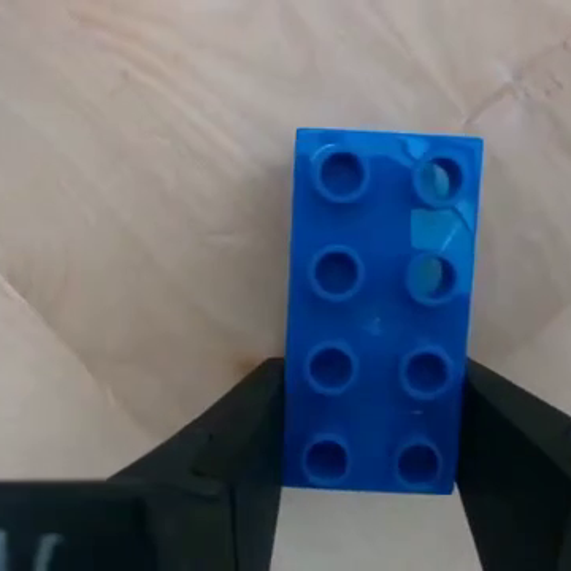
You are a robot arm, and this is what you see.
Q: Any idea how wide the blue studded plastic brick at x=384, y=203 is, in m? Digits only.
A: 0.031
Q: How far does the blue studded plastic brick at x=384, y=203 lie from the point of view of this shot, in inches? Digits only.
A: 3.4
